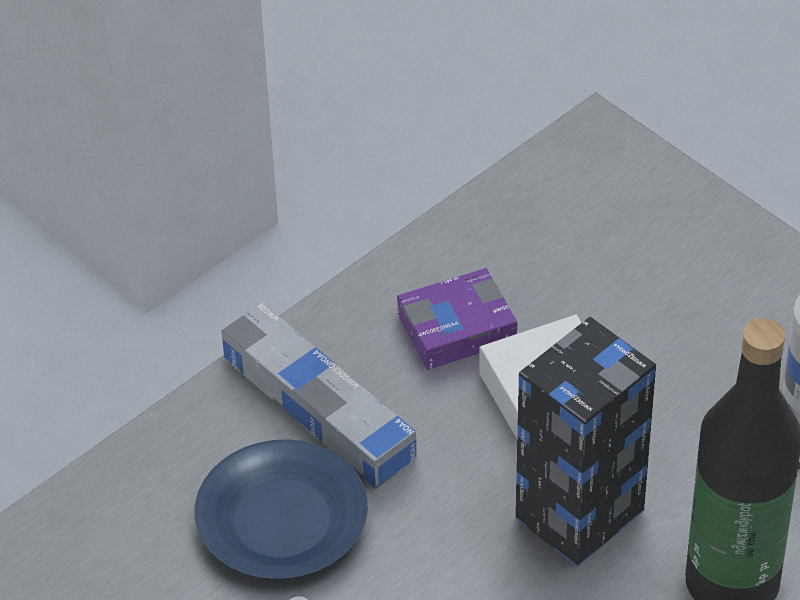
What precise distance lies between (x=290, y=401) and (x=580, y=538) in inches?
11.18

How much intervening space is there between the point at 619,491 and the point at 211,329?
1493mm

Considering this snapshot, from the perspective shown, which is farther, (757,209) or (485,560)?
(757,209)

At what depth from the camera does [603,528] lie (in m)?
2.136

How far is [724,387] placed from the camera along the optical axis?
2262mm

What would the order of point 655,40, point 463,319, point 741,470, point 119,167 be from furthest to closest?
point 655,40
point 119,167
point 463,319
point 741,470

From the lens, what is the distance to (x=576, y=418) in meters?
2.007

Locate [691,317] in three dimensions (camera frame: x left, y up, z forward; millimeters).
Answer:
(-254, -15, 2314)

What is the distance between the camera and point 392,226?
12.016 ft

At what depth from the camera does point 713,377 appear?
226.9cm

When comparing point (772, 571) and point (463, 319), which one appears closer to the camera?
point (772, 571)

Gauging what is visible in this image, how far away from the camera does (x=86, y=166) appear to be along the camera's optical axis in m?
3.442

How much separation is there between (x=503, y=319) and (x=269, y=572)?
0.320 m

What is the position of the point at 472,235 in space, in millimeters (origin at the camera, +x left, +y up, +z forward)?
(-65, 58, 2383)

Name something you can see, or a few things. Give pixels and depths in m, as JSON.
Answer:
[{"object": "plate", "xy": [281, 509], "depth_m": 2.180}]

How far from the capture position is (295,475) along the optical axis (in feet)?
7.219

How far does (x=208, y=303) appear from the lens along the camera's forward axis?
3.575 m

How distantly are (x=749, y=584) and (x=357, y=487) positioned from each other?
0.332 meters
